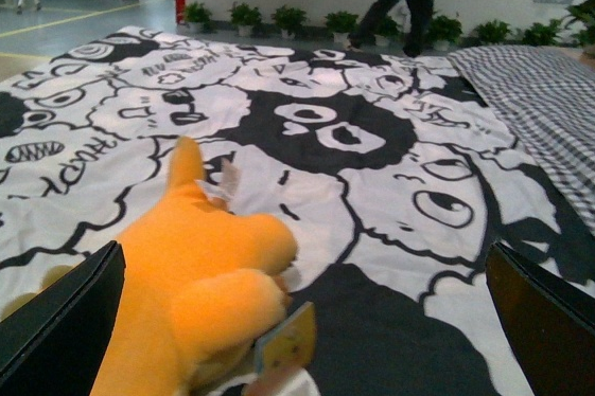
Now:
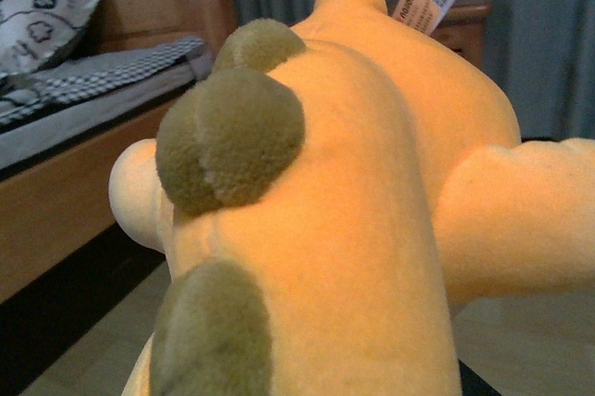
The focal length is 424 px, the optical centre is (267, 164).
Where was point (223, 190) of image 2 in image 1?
moved
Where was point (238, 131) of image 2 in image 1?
moved
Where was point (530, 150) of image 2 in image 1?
moved
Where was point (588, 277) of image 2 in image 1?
moved
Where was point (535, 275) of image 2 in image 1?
moved
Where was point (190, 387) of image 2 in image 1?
on the gripper
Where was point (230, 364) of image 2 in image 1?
on the gripper
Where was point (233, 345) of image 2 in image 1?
on the gripper
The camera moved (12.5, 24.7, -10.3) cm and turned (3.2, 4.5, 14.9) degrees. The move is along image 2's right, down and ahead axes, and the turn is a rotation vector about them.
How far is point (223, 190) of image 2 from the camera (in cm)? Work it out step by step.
Same point in image 1: it moved, so can't triangulate
Depth by eye ≈ 6.0 cm
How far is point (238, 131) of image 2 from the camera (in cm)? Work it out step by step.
Same point in image 1: it moved, so can't triangulate
Depth by eye ≈ 5.9 cm
